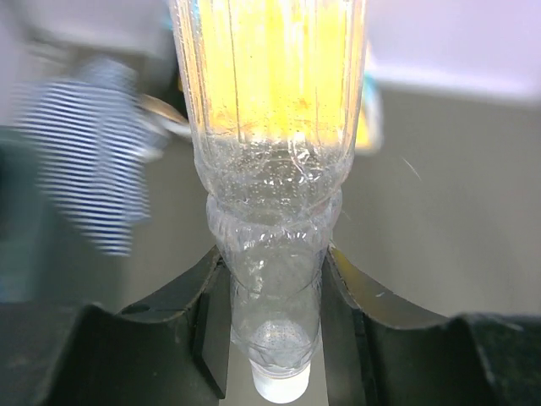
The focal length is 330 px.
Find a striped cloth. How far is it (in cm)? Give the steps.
Position in the image: (81, 123)
Edges: (40, 183), (145, 144)
Size in the image = √((145 − 40)² + (183 − 144)²) = 112 px
Physical size ≈ 17.6 cm
Distance = focal length × physical size ÷ size in the image = 330 × 17.6 ÷ 112 = 51.9 cm
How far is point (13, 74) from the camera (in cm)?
50.8
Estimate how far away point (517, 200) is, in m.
0.685
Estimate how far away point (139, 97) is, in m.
0.588
